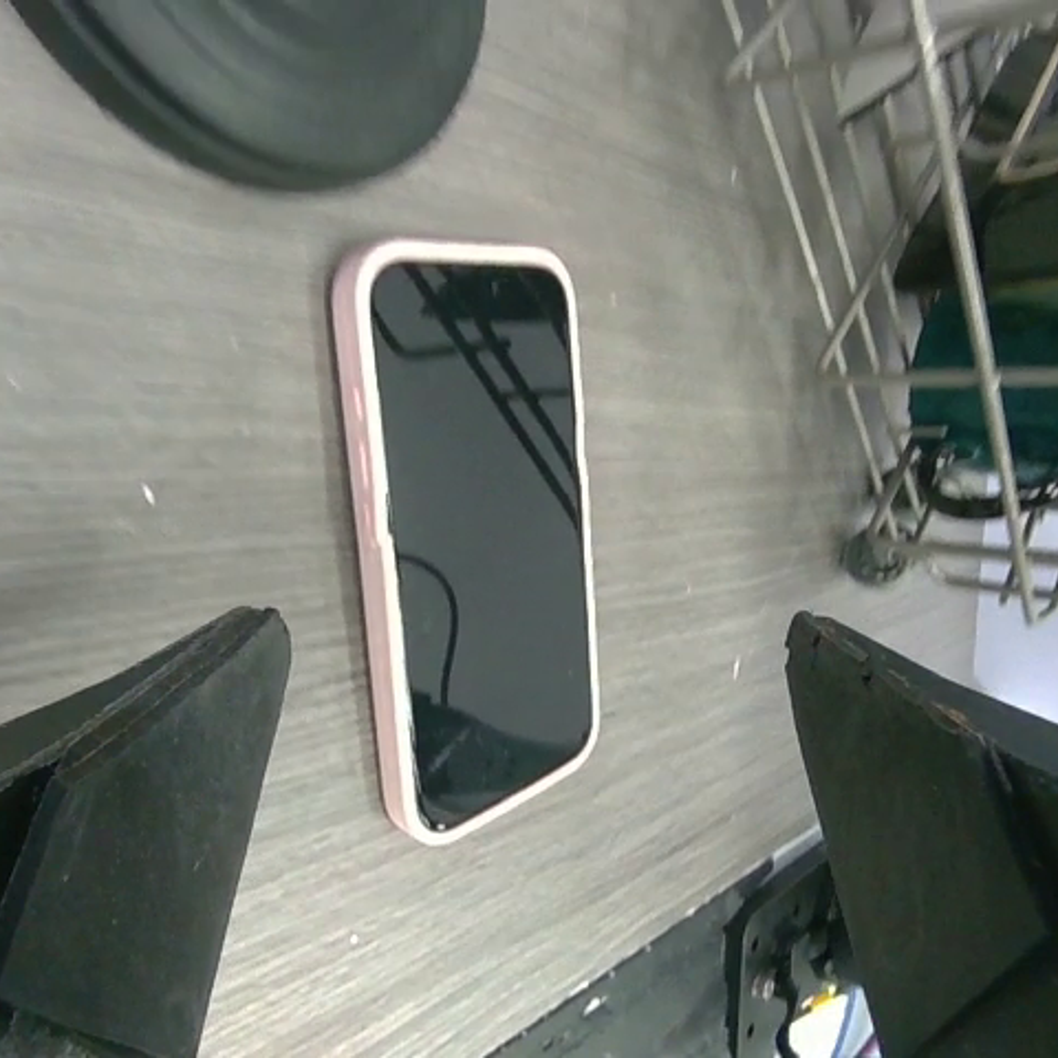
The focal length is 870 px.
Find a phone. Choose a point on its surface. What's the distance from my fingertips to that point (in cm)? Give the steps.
Where the fingertips would meet: at (535, 639), depth ≈ 14.9 cm
Phone: at (452, 331), depth ≈ 21.3 cm
Forward = object depth - fingertip depth = 21.3 - 14.9 = 6.4 cm
Right of the fingertips ≈ -2.2 cm
Down from the fingertips ≈ -6.8 cm
Distance = √(forward² + right² + down²) = √(6.4² + (-2.2)² + (-6.8)²) = 9.6 cm
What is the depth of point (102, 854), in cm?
9.0
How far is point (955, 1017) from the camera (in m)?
0.090
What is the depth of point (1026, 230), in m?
0.308
